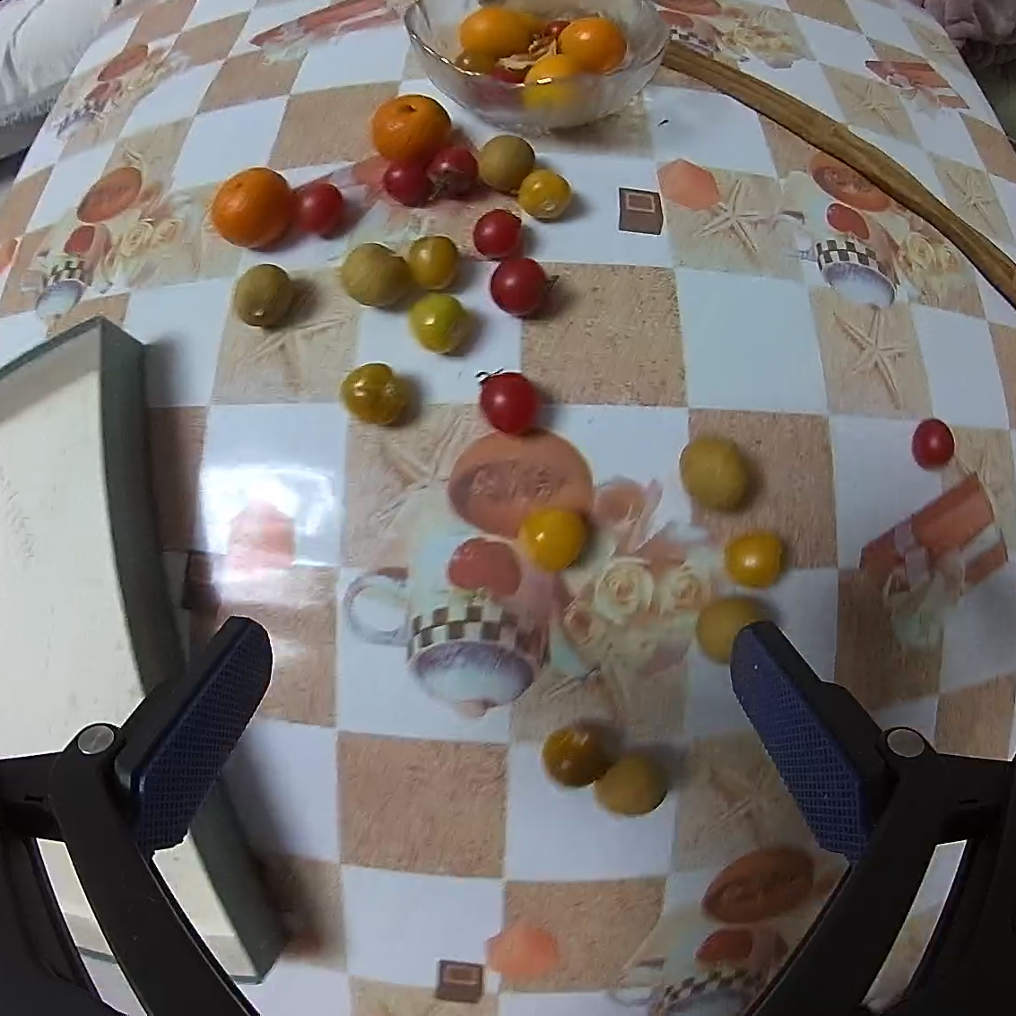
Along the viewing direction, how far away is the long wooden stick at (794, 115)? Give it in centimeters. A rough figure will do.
around 23 cm

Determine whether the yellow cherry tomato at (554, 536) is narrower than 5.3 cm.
yes

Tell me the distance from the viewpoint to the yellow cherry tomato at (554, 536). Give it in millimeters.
around 184 mm

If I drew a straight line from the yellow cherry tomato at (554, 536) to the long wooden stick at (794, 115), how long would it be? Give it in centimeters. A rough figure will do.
around 26 cm

